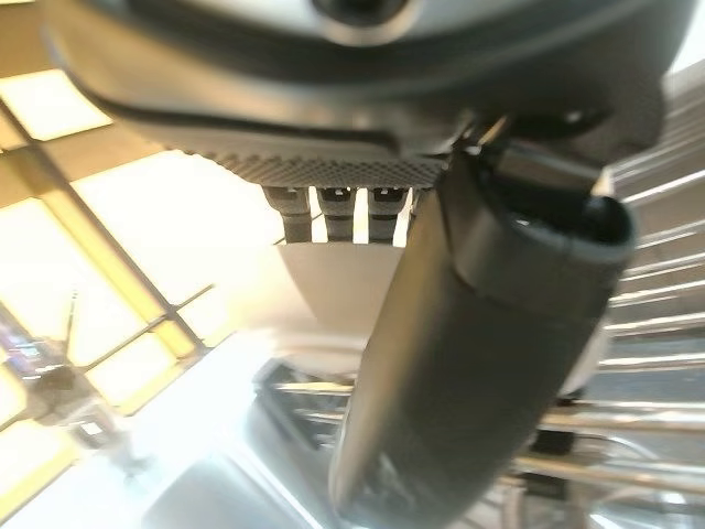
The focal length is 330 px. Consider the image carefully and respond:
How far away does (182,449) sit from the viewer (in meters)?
0.253

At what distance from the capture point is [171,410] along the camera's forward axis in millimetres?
261

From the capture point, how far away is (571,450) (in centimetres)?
14.5

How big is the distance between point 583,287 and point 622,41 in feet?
0.113

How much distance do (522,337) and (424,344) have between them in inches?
0.72

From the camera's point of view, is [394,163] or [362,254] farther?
[362,254]

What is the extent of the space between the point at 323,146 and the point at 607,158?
1.86 inches

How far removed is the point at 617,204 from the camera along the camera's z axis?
5.8cm

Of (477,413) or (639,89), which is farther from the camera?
(477,413)

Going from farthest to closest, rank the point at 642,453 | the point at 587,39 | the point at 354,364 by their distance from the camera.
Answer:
the point at 354,364 > the point at 642,453 > the point at 587,39

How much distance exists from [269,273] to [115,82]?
86 mm

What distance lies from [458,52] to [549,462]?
0.160 m

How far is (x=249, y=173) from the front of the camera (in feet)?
0.249

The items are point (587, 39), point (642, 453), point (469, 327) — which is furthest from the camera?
point (642, 453)

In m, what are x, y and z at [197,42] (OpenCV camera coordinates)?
(-0.023, -0.033, 0.046)

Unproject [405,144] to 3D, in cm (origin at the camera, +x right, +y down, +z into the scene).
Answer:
(0.7, -2.4, 6.0)

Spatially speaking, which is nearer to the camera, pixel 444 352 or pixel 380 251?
pixel 444 352

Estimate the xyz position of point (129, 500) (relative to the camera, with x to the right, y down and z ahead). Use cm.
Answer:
(-16.3, 15.2, 22.9)

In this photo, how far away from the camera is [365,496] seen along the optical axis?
0.098m

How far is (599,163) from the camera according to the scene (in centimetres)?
5.3

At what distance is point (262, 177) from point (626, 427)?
0.119 m

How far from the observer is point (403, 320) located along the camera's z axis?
7.1cm

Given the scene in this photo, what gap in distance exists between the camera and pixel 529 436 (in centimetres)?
7.3
